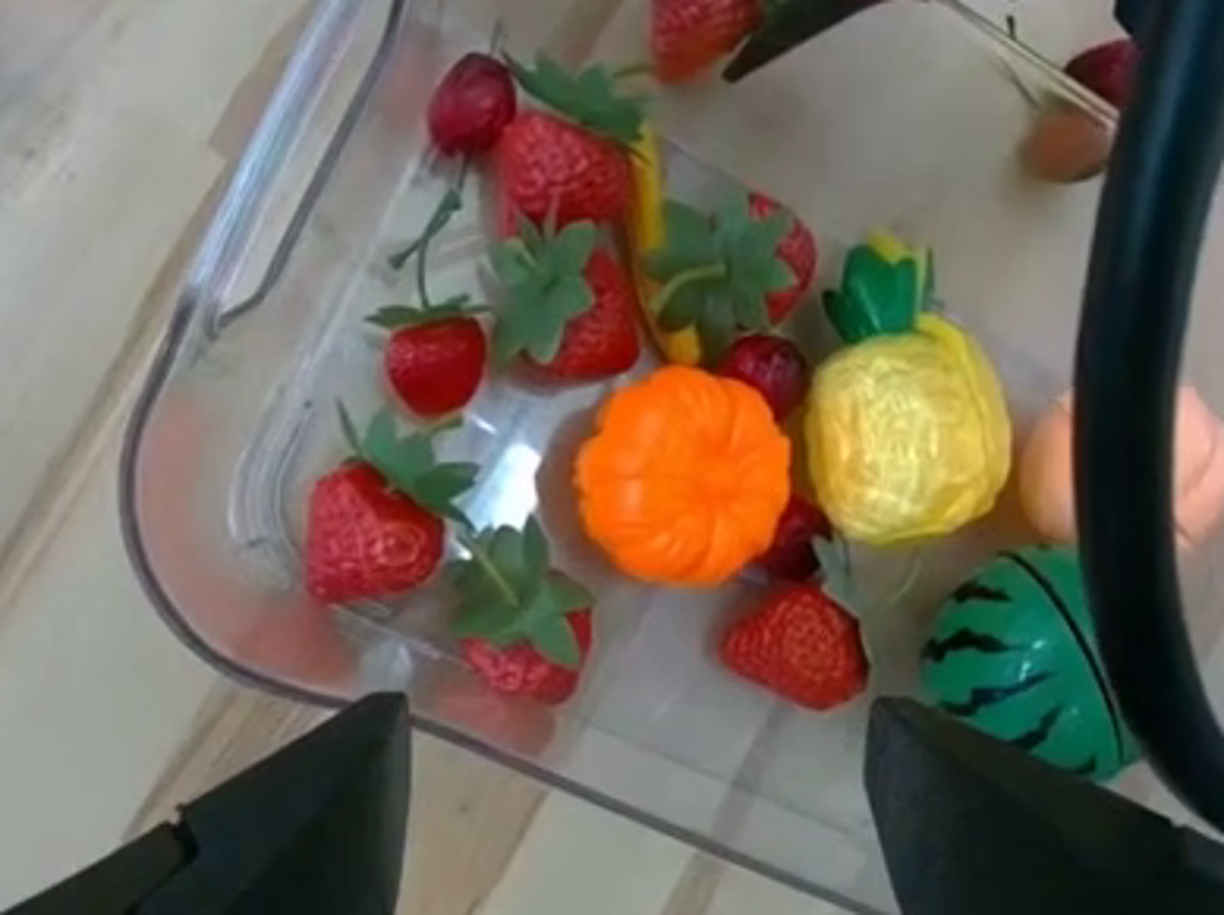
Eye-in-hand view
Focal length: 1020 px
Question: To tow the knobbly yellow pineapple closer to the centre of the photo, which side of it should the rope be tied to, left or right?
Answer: Left.

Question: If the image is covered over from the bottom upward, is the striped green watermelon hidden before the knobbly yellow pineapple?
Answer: Yes.

